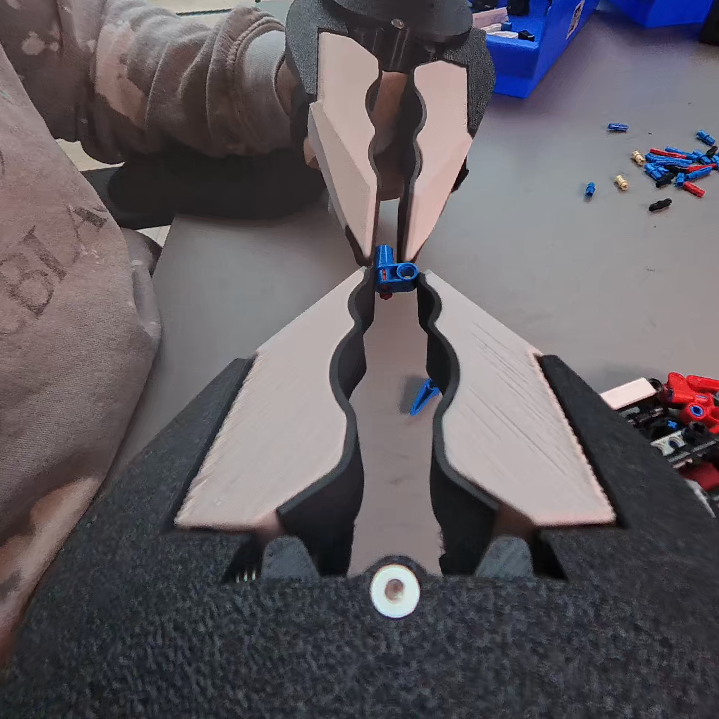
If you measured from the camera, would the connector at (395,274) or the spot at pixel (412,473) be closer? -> The connector at (395,274).
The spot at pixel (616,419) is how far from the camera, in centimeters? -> 7.7 cm.
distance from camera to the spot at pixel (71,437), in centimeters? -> 20.6 cm.
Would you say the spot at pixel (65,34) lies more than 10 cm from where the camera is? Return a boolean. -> True
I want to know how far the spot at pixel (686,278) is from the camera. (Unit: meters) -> 0.240 m.
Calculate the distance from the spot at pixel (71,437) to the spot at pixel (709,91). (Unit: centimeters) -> 55.2 cm.
